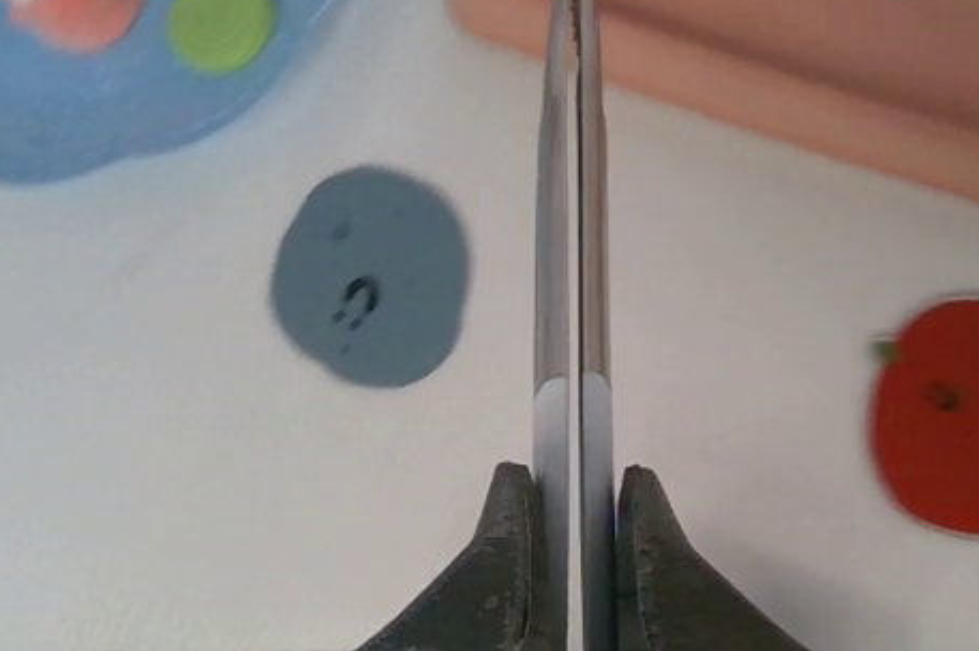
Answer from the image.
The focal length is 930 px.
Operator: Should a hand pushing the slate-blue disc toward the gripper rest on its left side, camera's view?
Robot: Yes.
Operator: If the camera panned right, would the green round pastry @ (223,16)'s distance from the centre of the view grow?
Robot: Yes.
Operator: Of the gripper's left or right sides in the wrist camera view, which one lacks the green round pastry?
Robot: Right.
